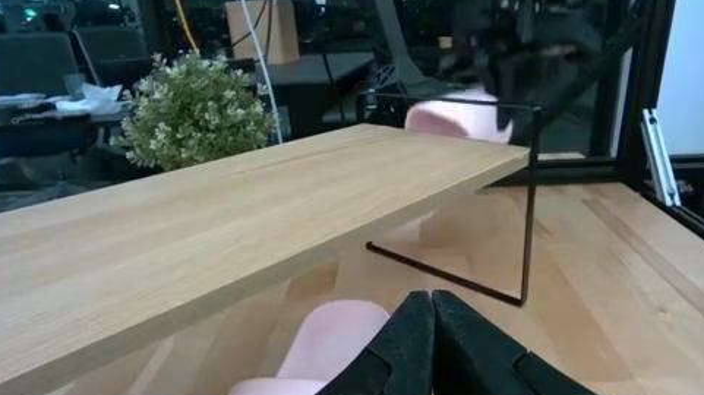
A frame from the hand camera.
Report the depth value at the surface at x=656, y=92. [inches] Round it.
Somewhere near 26 in.
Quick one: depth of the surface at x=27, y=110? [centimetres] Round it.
Maybe 218 cm.
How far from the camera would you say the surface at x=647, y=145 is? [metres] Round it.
The depth is 0.66 m.
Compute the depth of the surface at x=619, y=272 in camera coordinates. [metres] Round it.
The depth is 0.46 m.
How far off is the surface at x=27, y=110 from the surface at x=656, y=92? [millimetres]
Best guess: 2399 mm.
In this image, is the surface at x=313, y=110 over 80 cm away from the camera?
Yep
